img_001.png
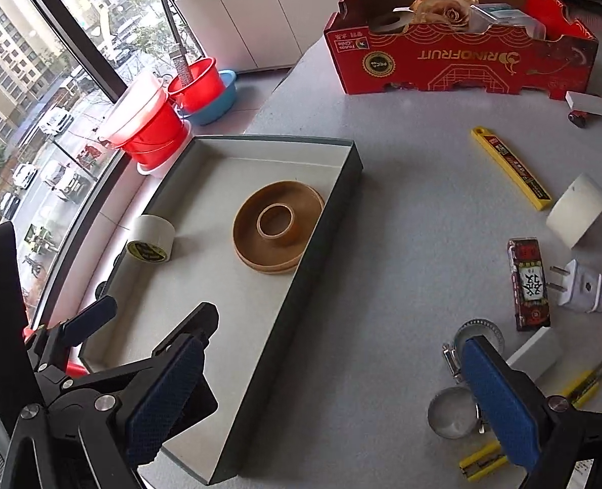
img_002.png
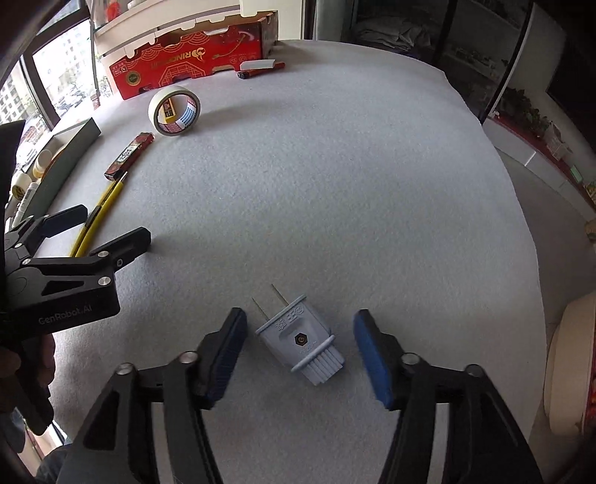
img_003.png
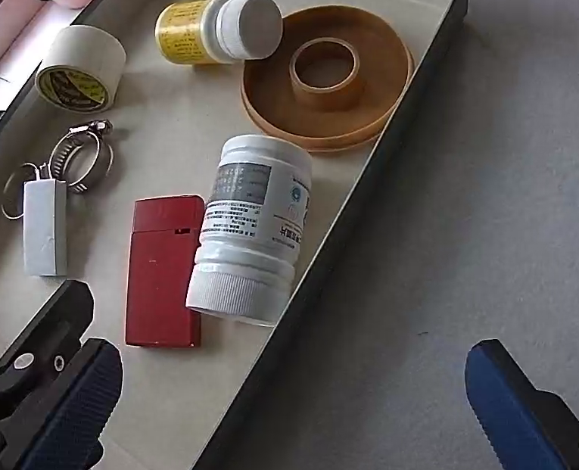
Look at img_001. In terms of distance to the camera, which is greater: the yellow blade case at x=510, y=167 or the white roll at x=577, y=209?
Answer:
yellow blade case
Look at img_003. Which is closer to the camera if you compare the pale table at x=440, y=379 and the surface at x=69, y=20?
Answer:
pale table at x=440, y=379
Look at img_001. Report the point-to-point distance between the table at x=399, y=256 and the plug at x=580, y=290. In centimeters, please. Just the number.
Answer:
13.7
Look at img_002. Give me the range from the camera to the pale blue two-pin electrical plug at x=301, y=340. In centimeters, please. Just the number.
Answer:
10.7
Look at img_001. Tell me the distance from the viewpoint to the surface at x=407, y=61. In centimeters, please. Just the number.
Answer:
26.6
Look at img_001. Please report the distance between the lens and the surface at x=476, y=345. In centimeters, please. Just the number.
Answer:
9.2
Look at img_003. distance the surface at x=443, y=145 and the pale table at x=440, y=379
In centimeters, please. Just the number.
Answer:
10.3
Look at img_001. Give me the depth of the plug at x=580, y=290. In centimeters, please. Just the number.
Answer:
14.2
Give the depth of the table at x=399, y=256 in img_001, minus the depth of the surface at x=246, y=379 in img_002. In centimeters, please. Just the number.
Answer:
11.4
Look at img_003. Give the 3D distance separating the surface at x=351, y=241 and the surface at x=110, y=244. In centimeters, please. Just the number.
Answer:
11.7
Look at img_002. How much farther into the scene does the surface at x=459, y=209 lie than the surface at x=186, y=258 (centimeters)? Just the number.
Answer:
2.4
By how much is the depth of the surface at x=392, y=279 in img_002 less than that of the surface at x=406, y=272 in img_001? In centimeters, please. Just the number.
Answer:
8.1
